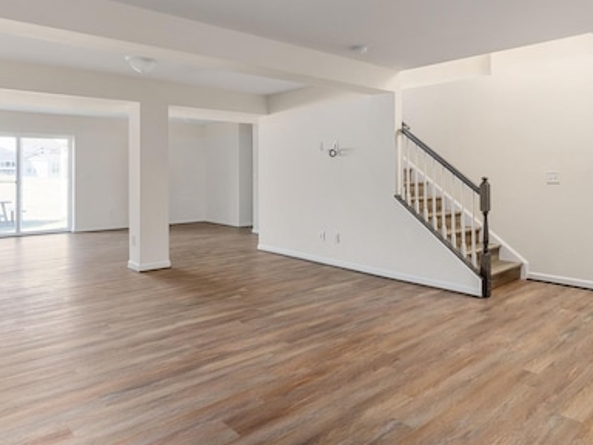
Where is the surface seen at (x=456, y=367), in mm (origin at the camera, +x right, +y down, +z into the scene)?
(1092, 965, 2931)

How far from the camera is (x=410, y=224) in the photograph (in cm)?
513

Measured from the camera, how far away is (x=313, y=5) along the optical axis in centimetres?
309

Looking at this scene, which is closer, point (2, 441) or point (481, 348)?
point (2, 441)

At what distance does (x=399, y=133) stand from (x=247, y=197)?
615cm

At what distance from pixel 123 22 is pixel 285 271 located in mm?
3613

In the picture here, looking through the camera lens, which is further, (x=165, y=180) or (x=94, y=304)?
(x=165, y=180)

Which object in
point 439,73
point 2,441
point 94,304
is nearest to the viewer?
point 2,441

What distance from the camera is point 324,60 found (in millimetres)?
4429

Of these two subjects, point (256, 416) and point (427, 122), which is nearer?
point (256, 416)

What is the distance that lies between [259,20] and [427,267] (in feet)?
10.6

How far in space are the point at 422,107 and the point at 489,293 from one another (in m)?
2.90

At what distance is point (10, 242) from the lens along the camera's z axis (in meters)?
8.84

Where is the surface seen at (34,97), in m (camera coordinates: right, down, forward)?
(-3.35, -1.64, 5.89)

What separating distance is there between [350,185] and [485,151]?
1.83 meters

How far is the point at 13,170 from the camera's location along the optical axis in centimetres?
955

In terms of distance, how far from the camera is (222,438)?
2.30 m

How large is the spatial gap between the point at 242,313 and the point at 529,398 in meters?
2.53

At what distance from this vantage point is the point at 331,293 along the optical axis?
483 cm

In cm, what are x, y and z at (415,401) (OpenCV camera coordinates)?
(69, 102, 254)

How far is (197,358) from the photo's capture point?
3.27 meters

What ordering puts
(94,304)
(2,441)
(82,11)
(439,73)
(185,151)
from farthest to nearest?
(185,151) > (439,73) > (94,304) > (82,11) > (2,441)

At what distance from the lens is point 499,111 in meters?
5.13
